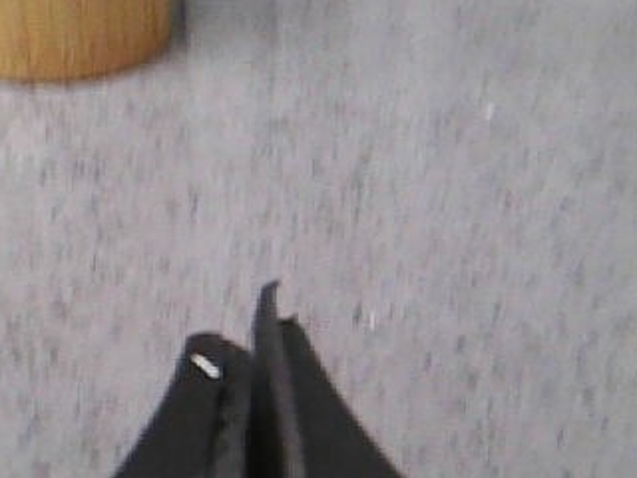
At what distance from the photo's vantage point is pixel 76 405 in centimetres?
20.5

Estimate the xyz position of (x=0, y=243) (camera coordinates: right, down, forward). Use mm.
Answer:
(-81, 2, 247)

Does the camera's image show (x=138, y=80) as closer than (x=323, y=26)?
Yes

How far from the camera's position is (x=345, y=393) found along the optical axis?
0.212 metres

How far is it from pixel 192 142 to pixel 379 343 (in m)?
0.099

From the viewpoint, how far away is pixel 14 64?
12.21 inches

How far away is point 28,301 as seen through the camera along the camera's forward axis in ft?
0.755

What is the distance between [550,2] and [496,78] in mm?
74

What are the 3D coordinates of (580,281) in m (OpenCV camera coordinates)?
(0.063, 0.010, 0.247)

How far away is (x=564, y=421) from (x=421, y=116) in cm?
12.6

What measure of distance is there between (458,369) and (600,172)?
9.7 cm

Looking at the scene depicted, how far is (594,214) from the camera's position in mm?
271

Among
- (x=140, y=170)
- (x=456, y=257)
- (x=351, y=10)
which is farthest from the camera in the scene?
(x=351, y=10)

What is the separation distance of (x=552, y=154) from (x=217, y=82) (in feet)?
0.357

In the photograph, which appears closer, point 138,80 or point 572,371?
point 572,371

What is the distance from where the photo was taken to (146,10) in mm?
319

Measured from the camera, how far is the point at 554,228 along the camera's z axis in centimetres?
26.4

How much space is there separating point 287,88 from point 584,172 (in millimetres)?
97

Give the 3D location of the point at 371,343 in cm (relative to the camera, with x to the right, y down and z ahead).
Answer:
(1.2, 2.3, 22.5)

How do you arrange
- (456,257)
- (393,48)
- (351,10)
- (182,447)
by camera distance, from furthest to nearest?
(351,10) > (393,48) > (456,257) > (182,447)

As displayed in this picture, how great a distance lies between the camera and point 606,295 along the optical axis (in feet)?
0.797

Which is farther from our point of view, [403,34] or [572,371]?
[403,34]

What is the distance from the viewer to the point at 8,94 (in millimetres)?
311
